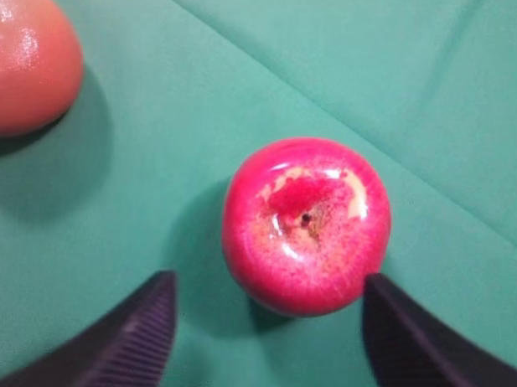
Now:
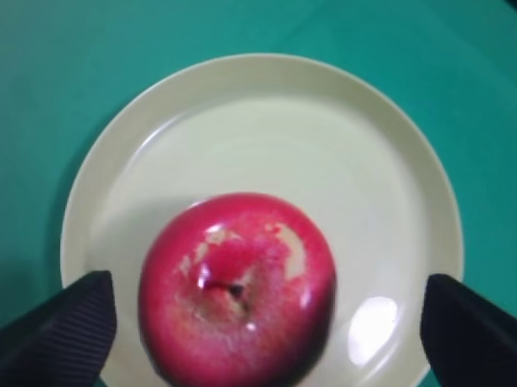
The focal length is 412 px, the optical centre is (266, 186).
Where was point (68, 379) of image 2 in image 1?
on the gripper
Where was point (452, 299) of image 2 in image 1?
on the gripper
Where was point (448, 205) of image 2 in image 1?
out of view
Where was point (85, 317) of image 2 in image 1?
on the gripper
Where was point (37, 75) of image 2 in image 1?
out of view
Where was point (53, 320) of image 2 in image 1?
on the gripper
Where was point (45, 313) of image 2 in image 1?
on the gripper
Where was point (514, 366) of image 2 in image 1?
on the gripper
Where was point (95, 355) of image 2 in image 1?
on the gripper
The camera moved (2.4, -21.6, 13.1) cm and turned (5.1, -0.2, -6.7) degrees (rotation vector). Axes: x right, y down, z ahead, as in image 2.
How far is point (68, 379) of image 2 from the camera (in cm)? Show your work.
Match in image 1: it moves with the camera, so can't triangulate
Depth by eye ≈ 9.5 cm
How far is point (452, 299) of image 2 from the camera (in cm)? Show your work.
Match in image 1: it moves with the camera, so can't triangulate
Depth by eye ≈ 10.2 cm
